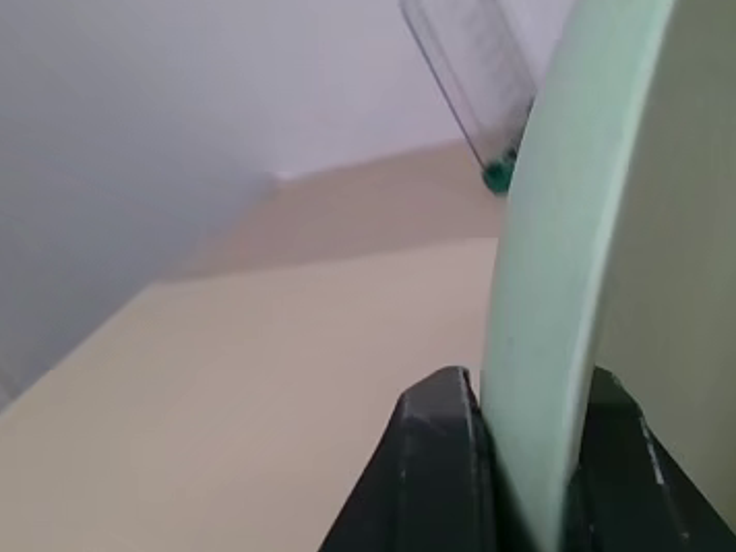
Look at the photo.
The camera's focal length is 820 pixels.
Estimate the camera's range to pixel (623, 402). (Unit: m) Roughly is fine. 0.07 m
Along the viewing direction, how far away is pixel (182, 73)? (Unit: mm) 867 mm
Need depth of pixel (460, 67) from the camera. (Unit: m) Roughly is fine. 0.66 m
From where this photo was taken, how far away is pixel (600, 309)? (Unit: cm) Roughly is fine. 6 cm
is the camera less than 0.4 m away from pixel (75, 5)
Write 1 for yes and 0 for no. 0
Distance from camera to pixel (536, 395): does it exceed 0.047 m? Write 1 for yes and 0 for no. 1
